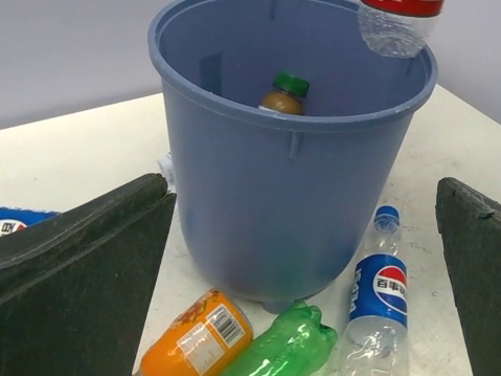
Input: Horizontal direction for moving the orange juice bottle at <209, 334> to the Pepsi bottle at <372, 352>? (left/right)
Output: Right
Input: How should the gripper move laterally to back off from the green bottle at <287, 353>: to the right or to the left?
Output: Right
